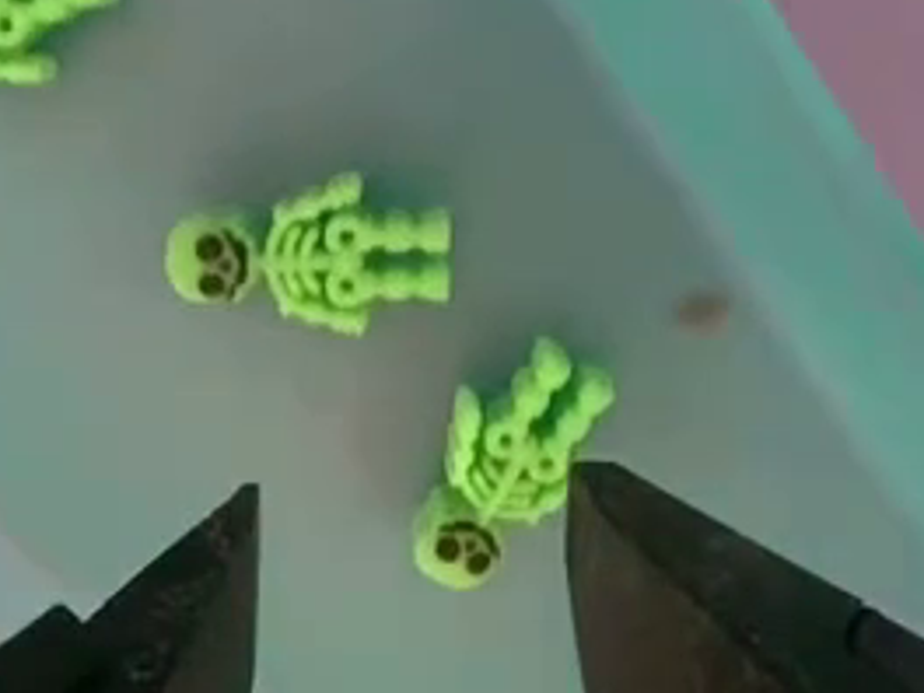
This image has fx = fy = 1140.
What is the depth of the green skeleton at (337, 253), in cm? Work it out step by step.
True size ≈ 3.5 cm
Opposite edges: (166, 253), (446, 253)
Size in pixels = 446 − 166 = 280 px
Distance from the camera = focal length × true size / size in pixels = 1140 × 3.5 / 280 = 14.2 cm
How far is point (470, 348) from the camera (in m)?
0.152
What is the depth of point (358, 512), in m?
0.163
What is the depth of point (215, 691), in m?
0.066
